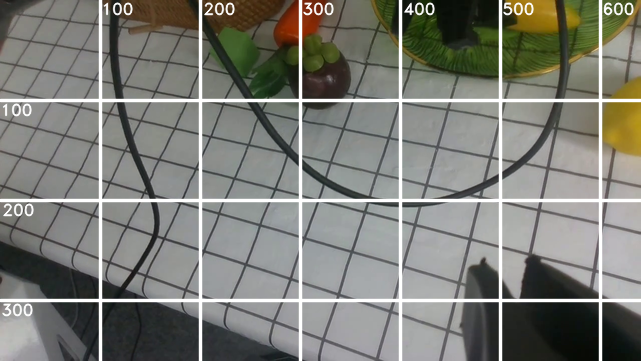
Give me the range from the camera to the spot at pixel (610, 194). 38 centimetres
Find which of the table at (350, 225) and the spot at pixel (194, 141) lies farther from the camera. The spot at pixel (194, 141)
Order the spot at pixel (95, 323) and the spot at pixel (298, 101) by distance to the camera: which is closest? The spot at pixel (298, 101)
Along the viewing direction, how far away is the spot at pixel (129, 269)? 47 centimetres
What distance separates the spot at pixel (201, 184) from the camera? 48 centimetres
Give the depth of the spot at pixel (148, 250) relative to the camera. 47 centimetres
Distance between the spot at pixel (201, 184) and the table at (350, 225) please 17 centimetres
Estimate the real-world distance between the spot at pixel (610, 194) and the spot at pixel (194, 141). 41 centimetres
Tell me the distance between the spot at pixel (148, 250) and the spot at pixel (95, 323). 112 centimetres
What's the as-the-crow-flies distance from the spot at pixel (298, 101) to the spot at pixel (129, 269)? 24 centimetres
